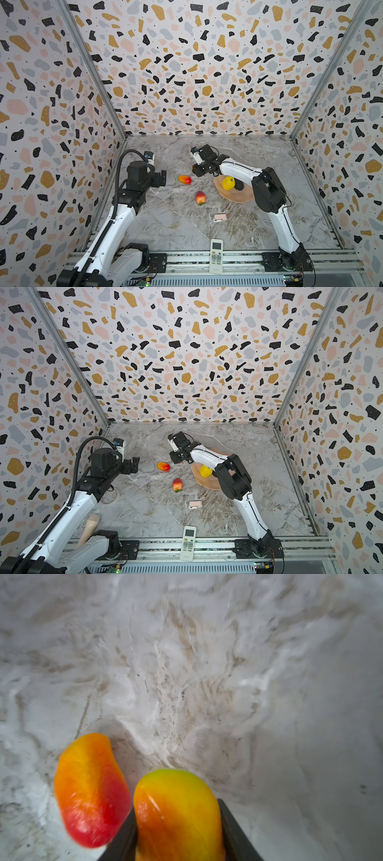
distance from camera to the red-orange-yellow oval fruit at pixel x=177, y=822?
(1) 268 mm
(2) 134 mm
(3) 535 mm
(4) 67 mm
4
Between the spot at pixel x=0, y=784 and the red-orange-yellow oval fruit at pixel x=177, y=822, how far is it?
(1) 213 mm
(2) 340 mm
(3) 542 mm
1
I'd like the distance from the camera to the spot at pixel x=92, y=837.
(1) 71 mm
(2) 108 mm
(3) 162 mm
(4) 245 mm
2
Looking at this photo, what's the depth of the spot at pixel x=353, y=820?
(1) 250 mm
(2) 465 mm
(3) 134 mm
3
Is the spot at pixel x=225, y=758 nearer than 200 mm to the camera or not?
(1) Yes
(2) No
1
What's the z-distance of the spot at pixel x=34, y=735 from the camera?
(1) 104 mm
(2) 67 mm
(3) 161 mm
3
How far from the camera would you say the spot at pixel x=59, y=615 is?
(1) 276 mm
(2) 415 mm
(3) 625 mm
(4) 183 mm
4
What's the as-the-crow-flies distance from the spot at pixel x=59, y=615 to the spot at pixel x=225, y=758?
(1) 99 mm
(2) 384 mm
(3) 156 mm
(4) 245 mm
4
